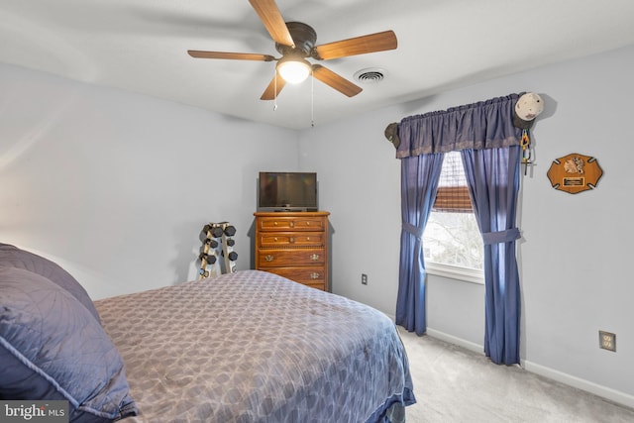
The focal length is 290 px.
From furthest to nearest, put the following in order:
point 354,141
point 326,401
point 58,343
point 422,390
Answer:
point 354,141 > point 422,390 > point 326,401 > point 58,343

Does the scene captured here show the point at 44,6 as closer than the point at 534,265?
Yes

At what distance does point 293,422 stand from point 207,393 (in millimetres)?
342

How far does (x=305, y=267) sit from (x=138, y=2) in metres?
2.72

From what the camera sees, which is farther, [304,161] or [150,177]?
[304,161]

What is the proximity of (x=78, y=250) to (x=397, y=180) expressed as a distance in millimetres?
3158

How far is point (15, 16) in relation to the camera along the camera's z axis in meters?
1.70

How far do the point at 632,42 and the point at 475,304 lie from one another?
86.5 inches

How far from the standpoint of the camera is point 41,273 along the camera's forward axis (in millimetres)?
1178

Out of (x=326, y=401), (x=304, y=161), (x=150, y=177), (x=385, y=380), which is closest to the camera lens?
(x=326, y=401)

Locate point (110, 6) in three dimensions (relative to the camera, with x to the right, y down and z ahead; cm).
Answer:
(-114, -113, 160)

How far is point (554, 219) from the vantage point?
223 cm

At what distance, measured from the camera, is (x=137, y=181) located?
293cm

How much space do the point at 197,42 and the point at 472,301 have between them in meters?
3.07

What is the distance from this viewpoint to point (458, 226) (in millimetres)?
2871

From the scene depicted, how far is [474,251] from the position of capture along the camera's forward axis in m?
2.76

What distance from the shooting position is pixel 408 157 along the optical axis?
3.01 meters

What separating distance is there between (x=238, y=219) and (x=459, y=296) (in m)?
2.65

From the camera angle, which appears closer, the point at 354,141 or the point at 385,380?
the point at 385,380

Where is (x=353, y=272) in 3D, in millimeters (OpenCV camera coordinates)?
(456, 775, 3658)

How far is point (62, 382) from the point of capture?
2.55 ft

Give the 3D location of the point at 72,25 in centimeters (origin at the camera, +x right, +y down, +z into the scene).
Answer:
(-150, -114, 178)

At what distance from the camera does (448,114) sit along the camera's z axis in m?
2.73
